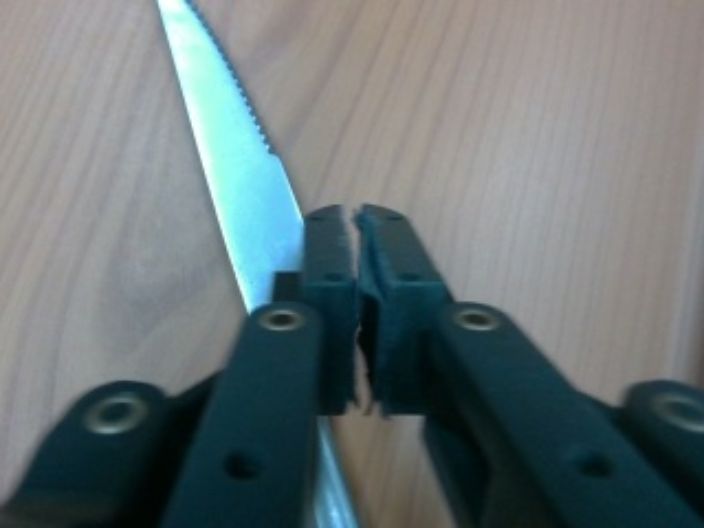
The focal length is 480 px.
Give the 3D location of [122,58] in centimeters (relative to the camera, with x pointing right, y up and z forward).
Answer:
(-6.7, 6.0, 13.4)

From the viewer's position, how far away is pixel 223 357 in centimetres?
12.2

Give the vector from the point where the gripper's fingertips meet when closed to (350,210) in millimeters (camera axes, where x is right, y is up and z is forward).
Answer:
(-3, 17, 18)

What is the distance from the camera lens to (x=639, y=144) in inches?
5.42

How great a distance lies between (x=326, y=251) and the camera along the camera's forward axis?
0.283 ft

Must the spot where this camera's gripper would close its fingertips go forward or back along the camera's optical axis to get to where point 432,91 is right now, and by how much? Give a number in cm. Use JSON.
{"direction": "forward", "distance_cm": 2.5}

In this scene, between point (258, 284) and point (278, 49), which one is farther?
point (278, 49)

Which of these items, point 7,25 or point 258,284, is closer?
point 258,284

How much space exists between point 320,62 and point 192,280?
0.07m

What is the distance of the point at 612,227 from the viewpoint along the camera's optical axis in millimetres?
133

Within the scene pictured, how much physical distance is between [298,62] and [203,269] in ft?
0.21

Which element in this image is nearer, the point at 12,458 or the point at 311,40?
the point at 12,458

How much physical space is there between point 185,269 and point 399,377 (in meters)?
0.07

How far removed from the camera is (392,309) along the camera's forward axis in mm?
76

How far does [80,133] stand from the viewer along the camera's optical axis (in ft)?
0.42

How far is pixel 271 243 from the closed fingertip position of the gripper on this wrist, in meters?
0.02

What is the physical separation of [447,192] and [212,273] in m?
0.07

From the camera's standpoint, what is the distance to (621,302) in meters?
0.13

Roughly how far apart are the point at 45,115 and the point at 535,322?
5.80 inches

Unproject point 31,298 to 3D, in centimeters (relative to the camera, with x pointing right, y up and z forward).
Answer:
(-8.5, -0.9, 12.1)

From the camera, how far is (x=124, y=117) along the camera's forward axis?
0.13 metres

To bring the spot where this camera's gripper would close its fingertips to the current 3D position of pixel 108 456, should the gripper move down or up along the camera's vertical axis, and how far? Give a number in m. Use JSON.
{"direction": "down", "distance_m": 0.019}

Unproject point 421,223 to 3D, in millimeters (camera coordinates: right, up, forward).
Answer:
(18, 11, 131)

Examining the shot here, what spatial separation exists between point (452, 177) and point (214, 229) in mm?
66

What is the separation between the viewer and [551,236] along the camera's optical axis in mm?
132
